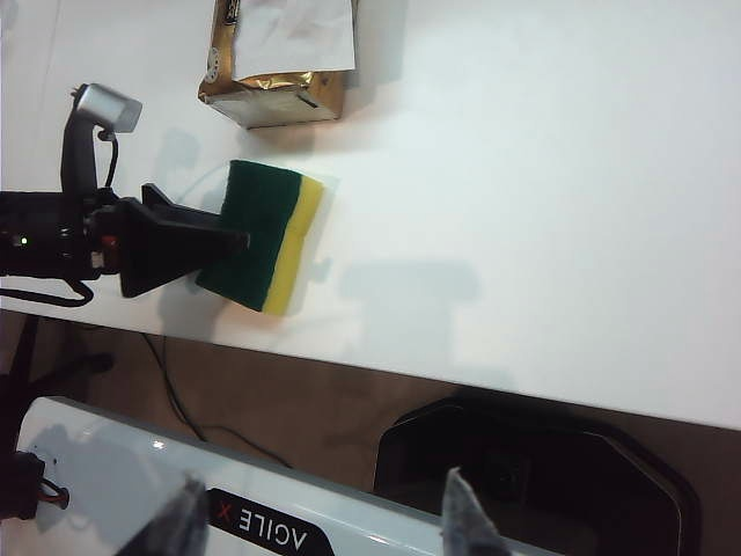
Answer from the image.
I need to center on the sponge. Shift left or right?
Left, as far as I can tell.

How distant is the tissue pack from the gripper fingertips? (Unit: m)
0.319 m in a straight line.

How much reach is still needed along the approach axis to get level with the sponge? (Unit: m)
0.269 m along the approach axis.

